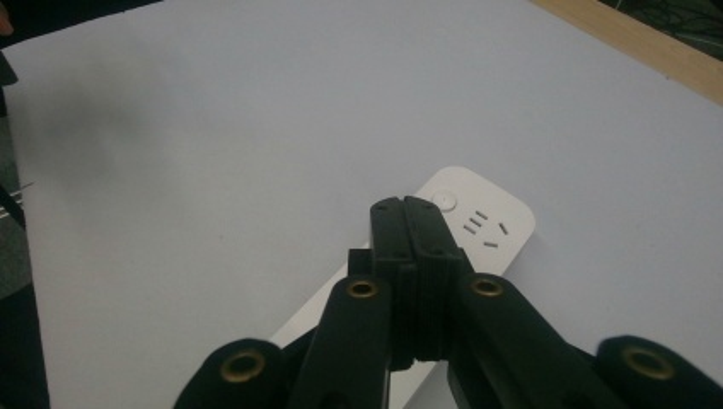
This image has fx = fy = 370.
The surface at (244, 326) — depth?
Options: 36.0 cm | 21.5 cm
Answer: 21.5 cm
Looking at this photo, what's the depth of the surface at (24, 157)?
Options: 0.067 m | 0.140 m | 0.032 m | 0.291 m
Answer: 0.291 m
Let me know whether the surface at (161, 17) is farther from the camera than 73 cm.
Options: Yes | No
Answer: No
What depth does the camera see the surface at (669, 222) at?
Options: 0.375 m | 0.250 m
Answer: 0.250 m
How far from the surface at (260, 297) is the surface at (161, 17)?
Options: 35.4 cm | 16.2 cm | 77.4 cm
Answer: 35.4 cm
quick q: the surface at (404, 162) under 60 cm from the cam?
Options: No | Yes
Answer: Yes
